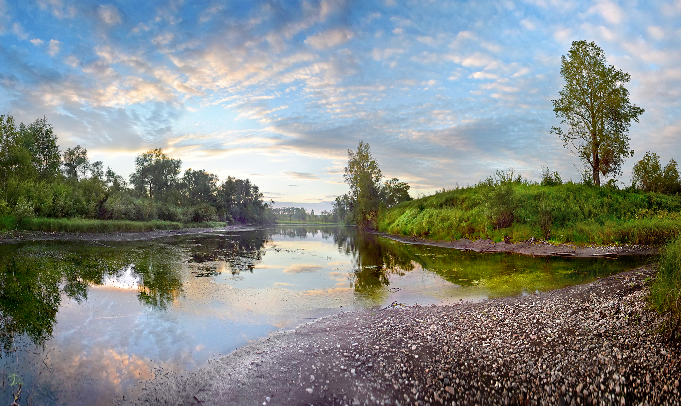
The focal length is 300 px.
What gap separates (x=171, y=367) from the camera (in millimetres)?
4117

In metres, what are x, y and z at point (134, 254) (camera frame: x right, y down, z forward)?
(-9.68, 2.42, 14.30)

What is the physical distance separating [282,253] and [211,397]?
1462 centimetres

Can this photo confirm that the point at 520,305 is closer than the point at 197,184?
Yes

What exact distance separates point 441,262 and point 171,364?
1105 centimetres

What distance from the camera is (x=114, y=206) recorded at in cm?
2606

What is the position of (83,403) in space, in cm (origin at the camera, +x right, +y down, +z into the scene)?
(-284, 222, 337)

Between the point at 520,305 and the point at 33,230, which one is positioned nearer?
the point at 520,305

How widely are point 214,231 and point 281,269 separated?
2977 centimetres

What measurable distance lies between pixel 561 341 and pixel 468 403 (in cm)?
199

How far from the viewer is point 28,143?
2873 centimetres

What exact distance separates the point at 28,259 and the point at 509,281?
1663 centimetres

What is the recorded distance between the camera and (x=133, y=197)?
118ft

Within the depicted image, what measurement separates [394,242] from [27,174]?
94.9 ft

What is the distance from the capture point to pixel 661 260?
530 cm

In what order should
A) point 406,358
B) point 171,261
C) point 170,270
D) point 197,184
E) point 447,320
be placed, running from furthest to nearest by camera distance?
point 197,184 > point 171,261 > point 170,270 > point 447,320 > point 406,358

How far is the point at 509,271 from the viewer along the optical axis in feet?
33.4

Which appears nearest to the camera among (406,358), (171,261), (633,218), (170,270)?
(406,358)

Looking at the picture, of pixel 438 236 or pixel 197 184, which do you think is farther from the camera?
pixel 197 184

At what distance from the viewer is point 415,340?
4.53m

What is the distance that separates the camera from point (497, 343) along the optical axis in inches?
170

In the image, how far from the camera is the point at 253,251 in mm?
18000

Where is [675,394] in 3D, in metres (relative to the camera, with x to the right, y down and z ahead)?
(3.52, 2.02, 3.20)
